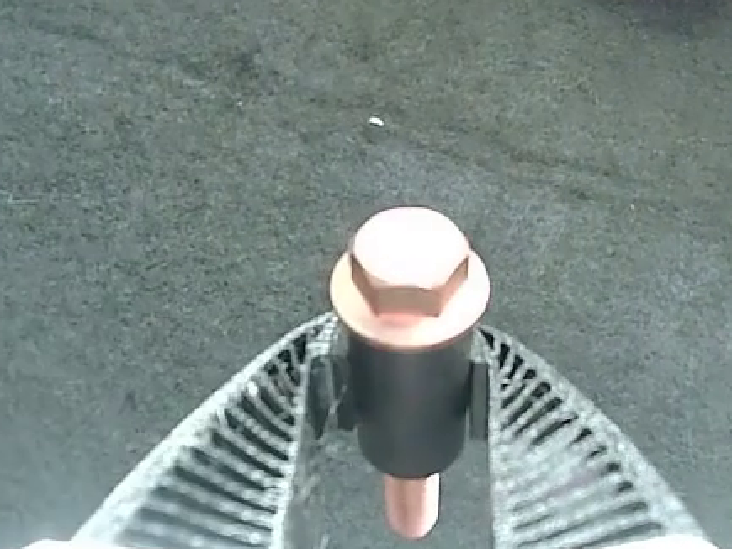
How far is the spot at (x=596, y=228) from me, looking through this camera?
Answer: Estimated at 20.4 centimeters.
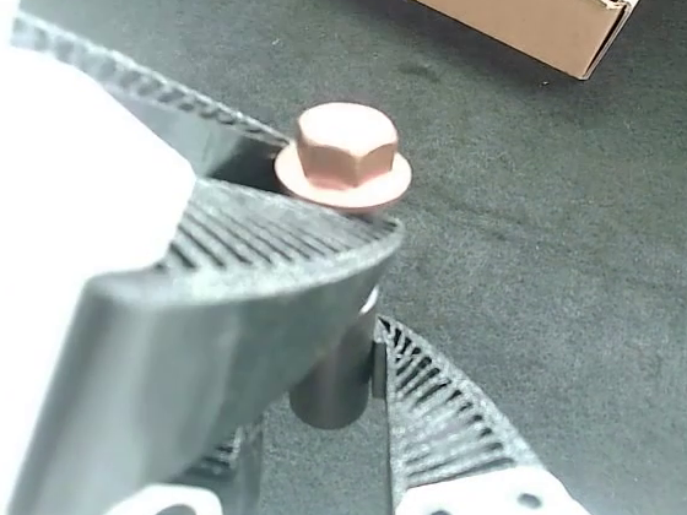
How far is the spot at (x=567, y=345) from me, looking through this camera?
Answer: Estimated at 19.4 centimeters.
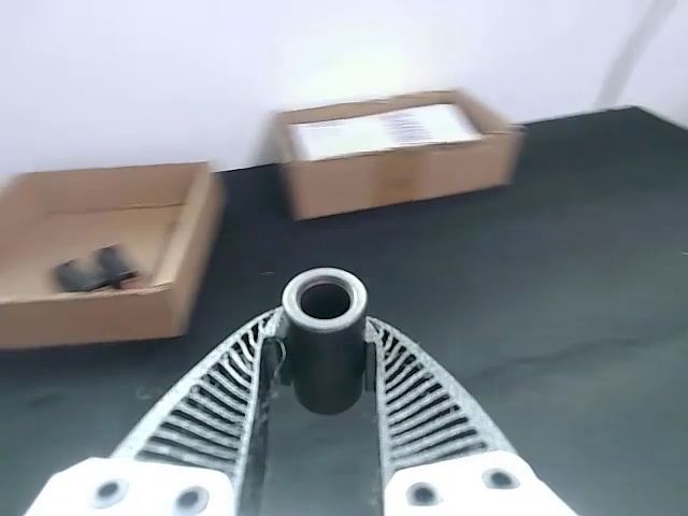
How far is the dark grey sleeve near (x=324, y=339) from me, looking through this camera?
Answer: Estimated at 10.9 centimeters.
